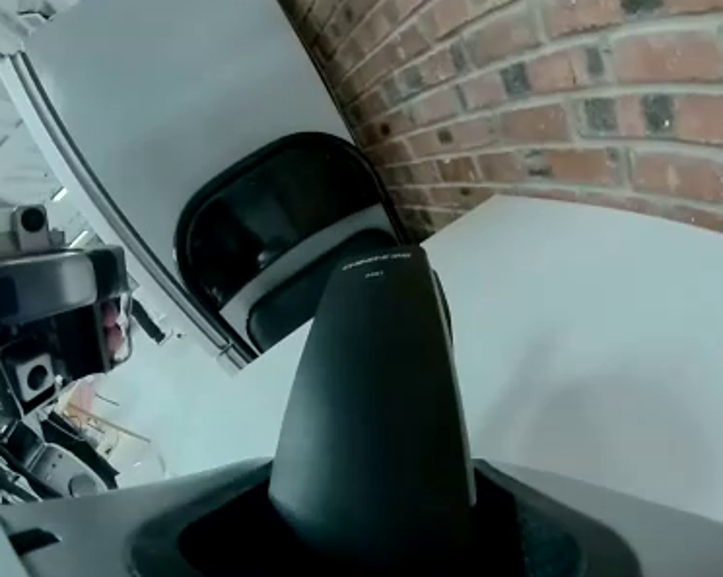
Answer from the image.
Tell me the distance from the camera to the point at 366,401.

3.7 inches

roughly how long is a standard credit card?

A standard credit card is about 8.6 cm long.

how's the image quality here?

Slightly soft, with a cool tint

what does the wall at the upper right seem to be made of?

It seems to be made of reddish bricks with pale mortar.

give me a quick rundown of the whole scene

A large black gripper part points into the frame from the bottom, over a plain white surface. Behind it are a black chair-like object, a pale panel and a red brick wall. The left side is cluttered with what looks like robot or mechanical equipment.

